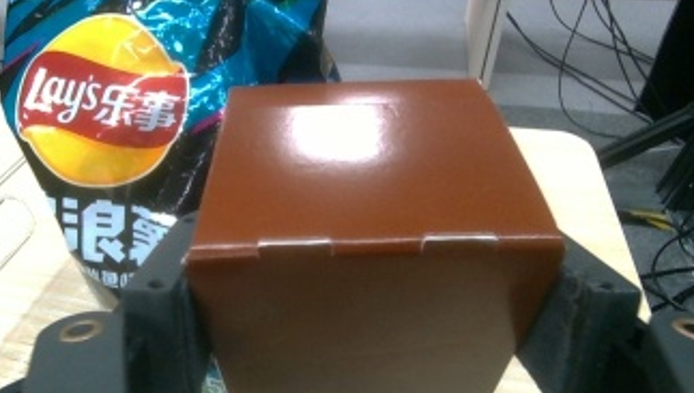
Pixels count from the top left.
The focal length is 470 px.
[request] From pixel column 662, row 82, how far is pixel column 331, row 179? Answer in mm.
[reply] approx. 1381 mm
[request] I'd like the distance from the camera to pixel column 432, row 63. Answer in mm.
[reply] approx. 1814 mm
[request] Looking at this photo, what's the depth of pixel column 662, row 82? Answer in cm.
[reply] approx. 118.7 cm
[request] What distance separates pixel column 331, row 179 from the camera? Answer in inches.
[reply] approx. 2.7 in
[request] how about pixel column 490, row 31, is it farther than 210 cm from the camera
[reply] no
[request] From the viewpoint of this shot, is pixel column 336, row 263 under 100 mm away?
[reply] yes
